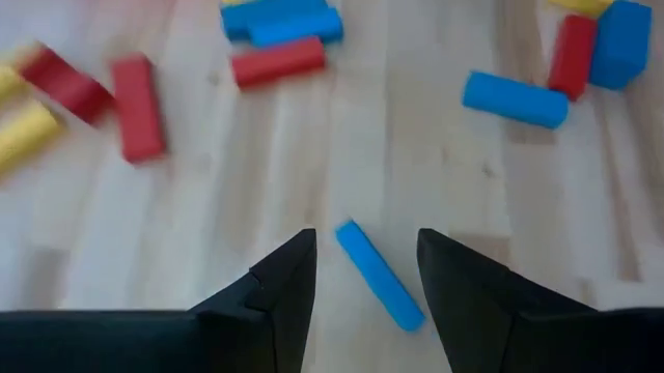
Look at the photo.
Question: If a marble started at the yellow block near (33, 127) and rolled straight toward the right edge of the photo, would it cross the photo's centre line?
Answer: yes

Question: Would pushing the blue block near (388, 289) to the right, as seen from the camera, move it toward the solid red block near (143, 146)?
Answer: no

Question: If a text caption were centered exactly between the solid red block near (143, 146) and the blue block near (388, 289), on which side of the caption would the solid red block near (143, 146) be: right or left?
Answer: left

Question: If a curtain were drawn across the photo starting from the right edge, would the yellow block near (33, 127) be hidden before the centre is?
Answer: no

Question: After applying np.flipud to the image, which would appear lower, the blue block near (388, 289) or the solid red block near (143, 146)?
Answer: the solid red block

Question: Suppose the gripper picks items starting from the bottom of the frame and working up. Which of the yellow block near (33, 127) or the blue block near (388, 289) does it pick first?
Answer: the blue block

